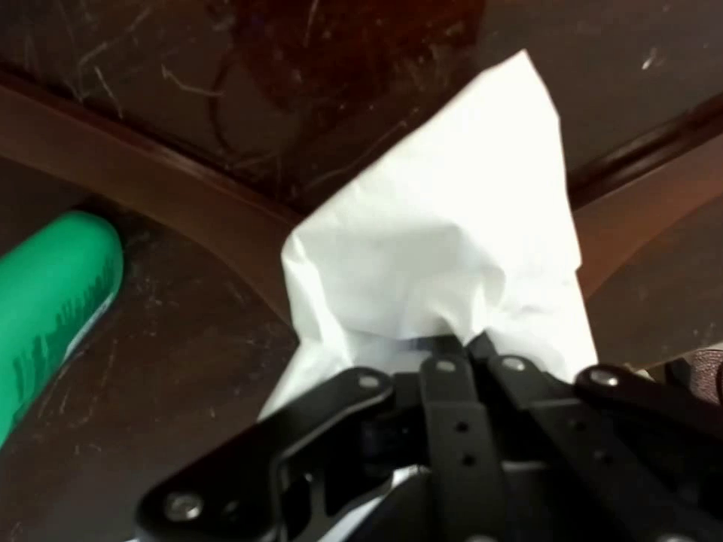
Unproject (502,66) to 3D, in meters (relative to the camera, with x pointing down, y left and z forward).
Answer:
(-0.049, -0.034, 0.135)

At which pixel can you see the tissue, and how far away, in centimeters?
(438, 226), 13.3 centimeters

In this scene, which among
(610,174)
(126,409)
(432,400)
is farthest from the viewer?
(126,409)

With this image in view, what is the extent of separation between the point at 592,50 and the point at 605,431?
108 millimetres

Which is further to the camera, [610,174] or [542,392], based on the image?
[610,174]

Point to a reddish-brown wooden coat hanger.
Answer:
[167, 184]

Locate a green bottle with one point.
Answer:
[10, 339]

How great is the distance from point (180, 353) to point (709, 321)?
0.18 m

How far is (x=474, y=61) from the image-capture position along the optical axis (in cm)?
15.3

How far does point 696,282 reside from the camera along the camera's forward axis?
0.19 metres

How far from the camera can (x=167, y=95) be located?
0.494 feet

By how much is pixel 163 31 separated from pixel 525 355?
0.412ft

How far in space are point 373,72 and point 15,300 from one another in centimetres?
10.4

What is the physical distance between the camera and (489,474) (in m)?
0.09

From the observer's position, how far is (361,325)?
14.7 cm

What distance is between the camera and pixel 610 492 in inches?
3.15

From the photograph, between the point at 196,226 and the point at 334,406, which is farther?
the point at 196,226

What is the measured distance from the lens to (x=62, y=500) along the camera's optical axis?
20.5 cm

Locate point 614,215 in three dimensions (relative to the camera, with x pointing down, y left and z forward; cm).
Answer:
(-1.7, -7.9, 17.4)

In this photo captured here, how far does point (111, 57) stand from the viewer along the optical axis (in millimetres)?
145
